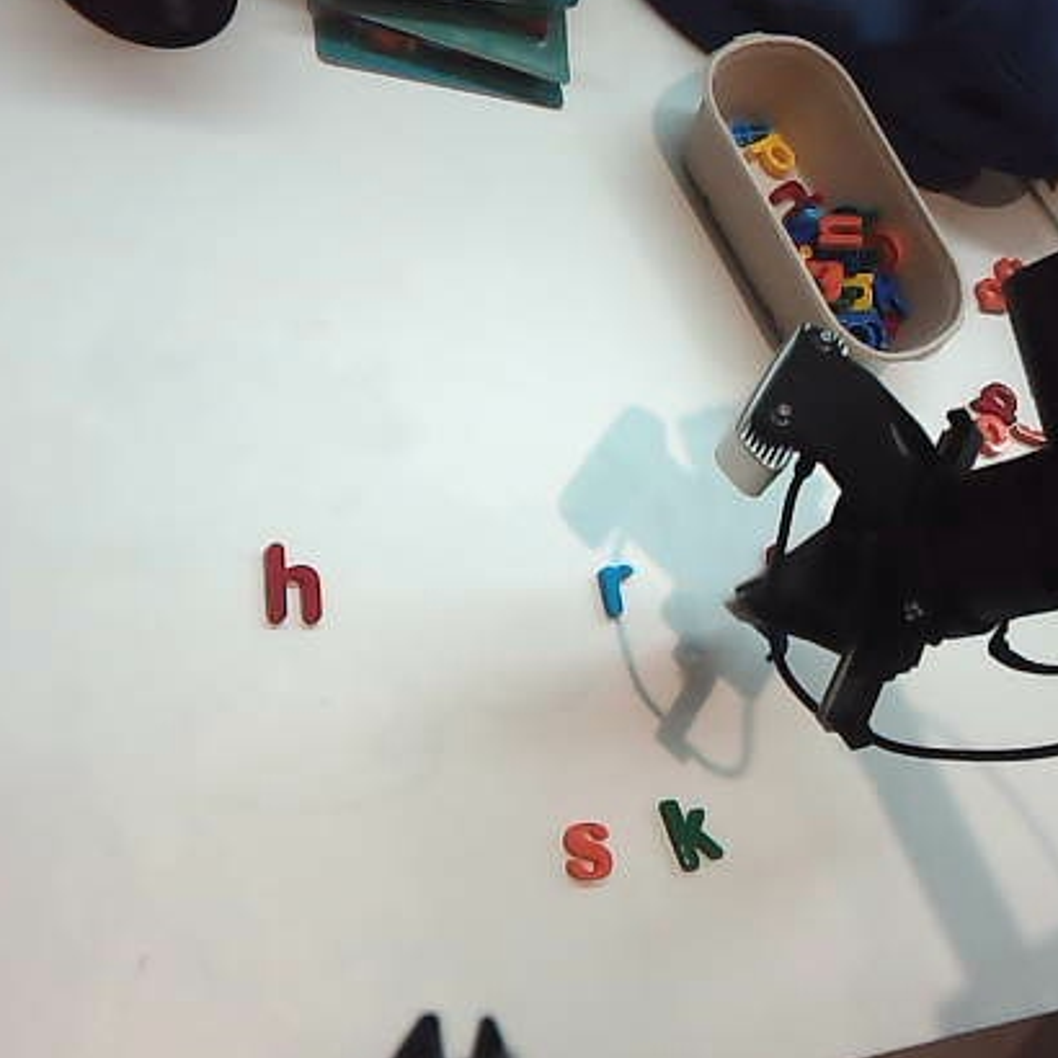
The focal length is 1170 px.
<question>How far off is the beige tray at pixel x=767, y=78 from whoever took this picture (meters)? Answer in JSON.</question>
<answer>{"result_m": 0.647}</answer>
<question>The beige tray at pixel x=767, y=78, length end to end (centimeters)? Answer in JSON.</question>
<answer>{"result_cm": 18.7}</answer>
